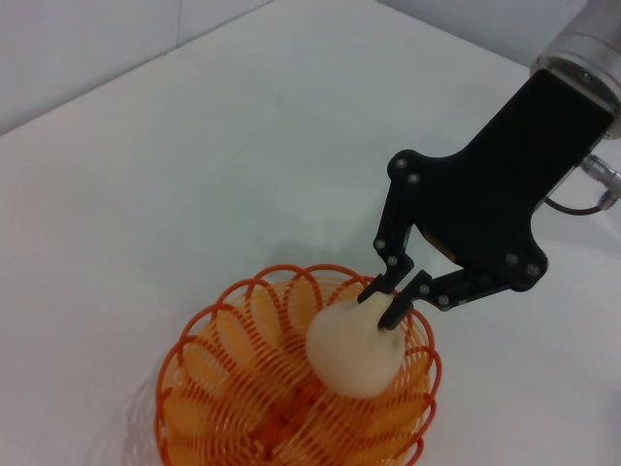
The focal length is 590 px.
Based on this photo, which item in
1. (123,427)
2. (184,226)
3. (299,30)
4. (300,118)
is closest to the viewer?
(123,427)

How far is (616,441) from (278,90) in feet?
1.432

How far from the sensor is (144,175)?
1.565 ft

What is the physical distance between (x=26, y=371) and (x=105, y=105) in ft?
0.902

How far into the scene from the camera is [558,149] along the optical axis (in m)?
0.246

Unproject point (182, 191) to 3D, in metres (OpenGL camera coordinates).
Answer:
(-0.097, 0.035, -0.474)

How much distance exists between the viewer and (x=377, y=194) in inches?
21.05

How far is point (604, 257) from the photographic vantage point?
21.66 inches

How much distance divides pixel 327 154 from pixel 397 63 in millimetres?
246

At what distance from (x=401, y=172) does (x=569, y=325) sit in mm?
285

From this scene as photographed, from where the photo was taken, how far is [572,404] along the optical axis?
0.414 metres

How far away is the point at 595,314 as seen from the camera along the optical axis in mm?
489

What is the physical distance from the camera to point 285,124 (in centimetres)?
58.1

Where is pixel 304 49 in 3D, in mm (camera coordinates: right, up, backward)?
(0, 223, -708)

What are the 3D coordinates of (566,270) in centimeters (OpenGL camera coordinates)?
(22.9, -3.1, -52.2)

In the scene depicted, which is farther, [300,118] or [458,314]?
[300,118]

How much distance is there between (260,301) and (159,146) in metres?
0.189

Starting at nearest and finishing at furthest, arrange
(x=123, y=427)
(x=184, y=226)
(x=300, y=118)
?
1. (x=123, y=427)
2. (x=184, y=226)
3. (x=300, y=118)

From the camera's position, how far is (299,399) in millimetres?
360

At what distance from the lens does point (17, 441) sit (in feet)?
1.007

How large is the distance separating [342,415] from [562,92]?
0.219 meters

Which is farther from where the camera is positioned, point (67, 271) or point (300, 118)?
point (300, 118)

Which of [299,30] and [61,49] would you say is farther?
[299,30]
